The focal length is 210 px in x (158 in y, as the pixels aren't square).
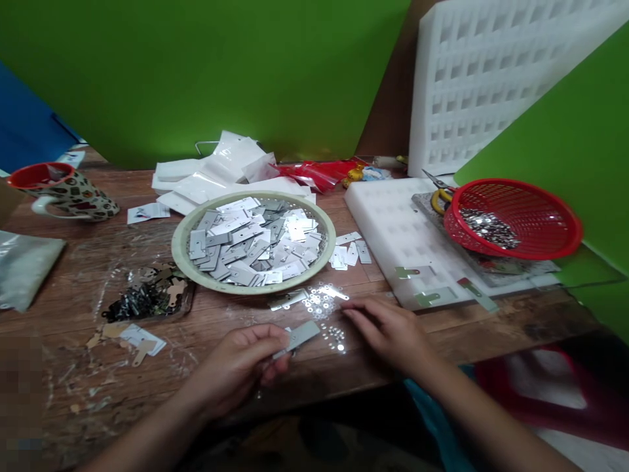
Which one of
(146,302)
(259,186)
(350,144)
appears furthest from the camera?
(350,144)

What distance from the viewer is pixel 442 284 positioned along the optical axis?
31.2 cm

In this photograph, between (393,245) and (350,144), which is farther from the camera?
(350,144)

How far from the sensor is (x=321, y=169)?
18.81 inches

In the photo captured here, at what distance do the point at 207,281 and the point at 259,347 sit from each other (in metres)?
0.12

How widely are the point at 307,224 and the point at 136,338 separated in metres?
0.33

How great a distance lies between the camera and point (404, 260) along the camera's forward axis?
0.34m

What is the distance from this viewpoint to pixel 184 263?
0.26 m

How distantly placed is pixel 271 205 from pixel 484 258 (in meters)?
0.36

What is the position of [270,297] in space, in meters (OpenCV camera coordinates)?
(-0.071, 0.133, 0.336)

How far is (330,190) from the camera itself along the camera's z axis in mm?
500

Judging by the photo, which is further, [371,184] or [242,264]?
[371,184]

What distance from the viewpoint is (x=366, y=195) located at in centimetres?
43.6

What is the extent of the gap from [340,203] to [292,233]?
20.2 cm

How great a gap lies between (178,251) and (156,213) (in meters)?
0.21

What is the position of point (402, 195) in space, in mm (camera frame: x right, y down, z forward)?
(187, -115, 444)

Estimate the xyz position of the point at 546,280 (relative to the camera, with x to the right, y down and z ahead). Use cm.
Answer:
(37.1, 9.5, 34.5)

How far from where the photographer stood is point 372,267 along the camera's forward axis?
389 millimetres

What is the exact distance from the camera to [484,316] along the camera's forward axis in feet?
1.17

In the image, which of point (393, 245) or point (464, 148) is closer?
point (393, 245)

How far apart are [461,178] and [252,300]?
1.734 feet

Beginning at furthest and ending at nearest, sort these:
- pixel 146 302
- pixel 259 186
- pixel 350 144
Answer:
pixel 350 144 > pixel 259 186 > pixel 146 302

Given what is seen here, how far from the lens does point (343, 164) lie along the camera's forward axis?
579 mm
